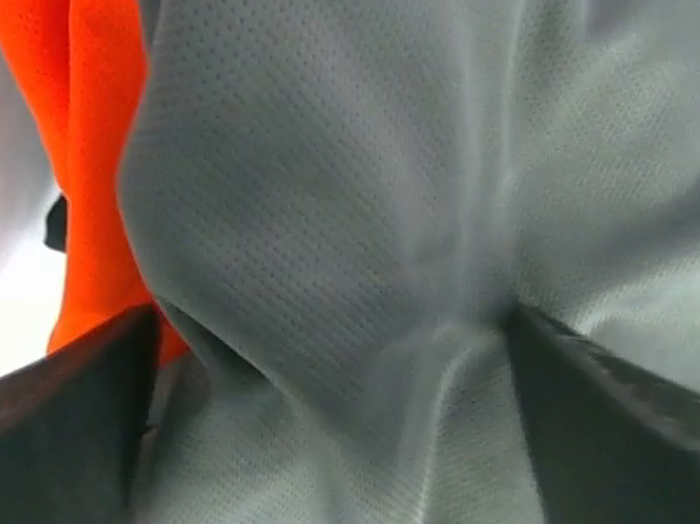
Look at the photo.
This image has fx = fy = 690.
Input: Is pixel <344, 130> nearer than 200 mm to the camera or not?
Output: yes
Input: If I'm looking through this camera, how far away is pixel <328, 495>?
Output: about 4.6 in
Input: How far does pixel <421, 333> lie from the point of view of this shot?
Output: about 4.6 in
